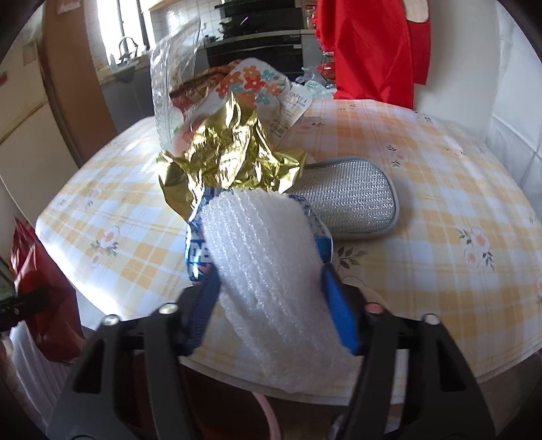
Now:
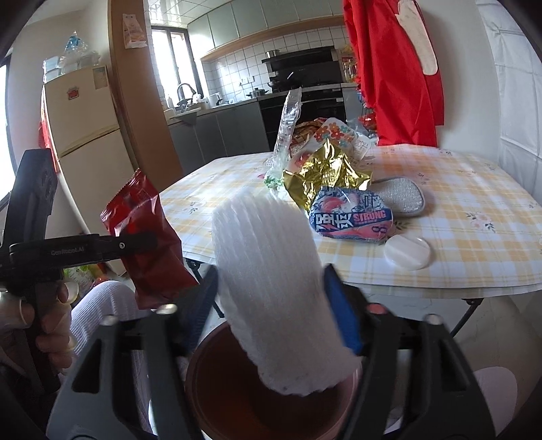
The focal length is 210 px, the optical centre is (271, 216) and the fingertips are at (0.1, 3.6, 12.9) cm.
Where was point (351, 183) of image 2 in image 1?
[266, 173]
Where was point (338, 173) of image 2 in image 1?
[244, 154]
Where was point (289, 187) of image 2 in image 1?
[167, 183]
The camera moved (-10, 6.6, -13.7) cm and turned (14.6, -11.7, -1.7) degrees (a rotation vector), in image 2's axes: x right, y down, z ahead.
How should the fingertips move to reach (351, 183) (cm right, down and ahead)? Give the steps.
Same point in image 1: (266, 173)
Lens distortion: small
With the camera's turn undone = (266, 173) rotated by (-14.6, 11.7, 1.7) degrees = (310, 228)
Shift in y = 228 - 183 = 45 px
Pixels from centre = 228 - 216 = 12 px
Depth = (focal length * move down - pixels from centre * move ahead) / shift = (210 * 6.6 - 12 * (-13.7)) / 45 = (1386 - (-164.4)) / 45 = 1550.4 / 45 = 34.5 cm
Right of the camera ≈ 13.9 cm
Down from the camera ≈ -5.8 cm
Offset = (right, down, depth) - fingertips = (13.9, -5.8, 34.5) - (0.1, 3.6, 12.9) = (13.8, -9.4, 21.6) cm
Is that point where the fingertips would close? no
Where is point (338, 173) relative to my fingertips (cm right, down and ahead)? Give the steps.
Same point in image 1: (244, 154)
Lens distortion: too large to triangulate
Estimated depth ≈ 34.4 cm
Right of the camera ≈ 11.6 cm
Down from the camera ≈ -7.6 cm
Offset = (right, down, depth) - fingertips = (11.6, -7.6, 34.4) - (0.1, 3.6, 12.9) = (11.5, -11.2, 21.5) cm
Is that point where the fingertips would close? no
